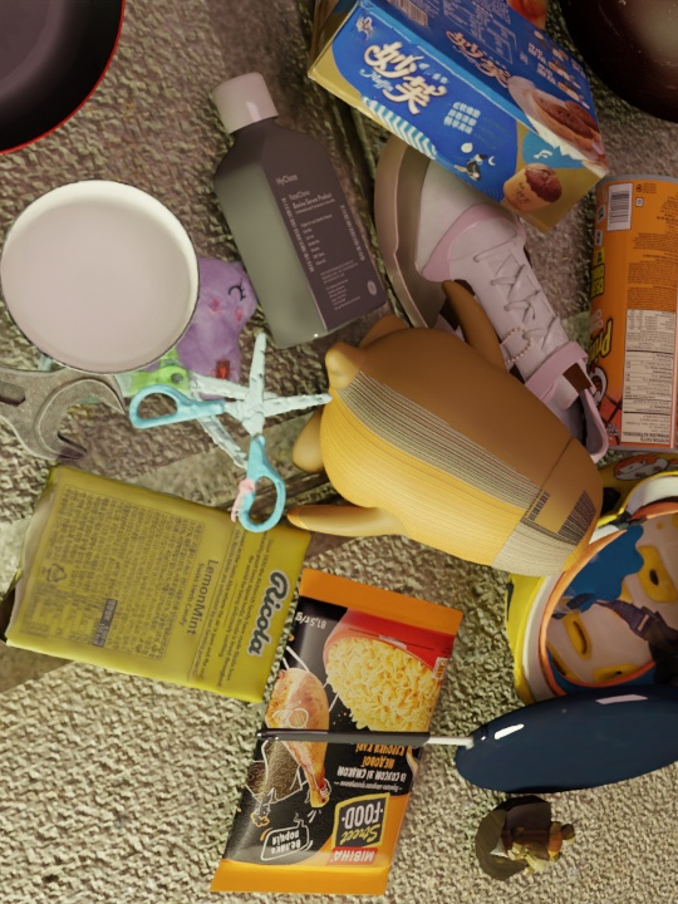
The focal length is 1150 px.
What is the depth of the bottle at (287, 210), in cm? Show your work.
Opposite edges: (231, 78), (333, 332)
Physical size across the line of sight ~ 18.5 cm
Apparent size = sqrt((333 - 231)**2 + (332 - 78)**2) = 274 px
Distance from the camera = focal length * physical size / apparent size = 1150 * 18.5 / 274 = 77.6 cm
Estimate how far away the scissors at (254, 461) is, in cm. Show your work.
Opposite edges: (139, 389), (278, 521)
Physical size across the line of sight ~ 12.2 cm
Apparent size = sqrt((278 - 139)**2 + (521 - 389)**2) = 192 px
Distance from the camera = focal length * physical size / apparent size = 1150 * 12.2 / 192 = 73.1 cm
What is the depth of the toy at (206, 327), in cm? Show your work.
Opposite edges: (209, 257), (134, 393)
Physical size across the line of sight ~ 10.3 cm
Apparent size = sqrt((209 - 134)**2 + (393 - 257)**2) = 155 px
Distance from the camera = focal length * physical size / apparent size = 1150 * 10.3 / 155 = 76.4 cm
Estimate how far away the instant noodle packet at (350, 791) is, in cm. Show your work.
Opposite edges: (383, 589), (296, 892)
Physical size across the line of sight ~ 22.6 cm
Apparent size = sqrt((383 - 296)**2 + (892 - 589)**2) = 315 px
Distance from the camera = focal length * physical size / apparent size = 1150 * 22.6 / 315 = 82.5 cm
